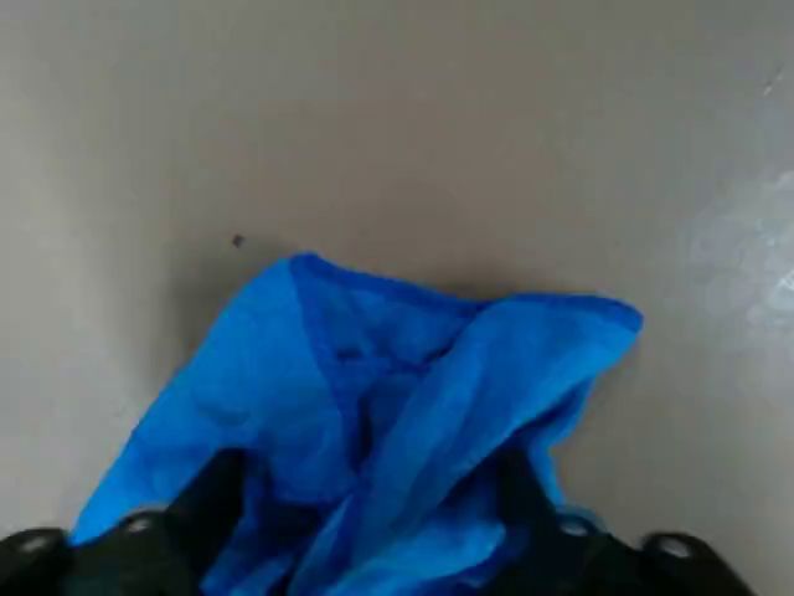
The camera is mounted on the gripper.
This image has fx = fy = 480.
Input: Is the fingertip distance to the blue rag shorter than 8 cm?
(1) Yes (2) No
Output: (1) Yes
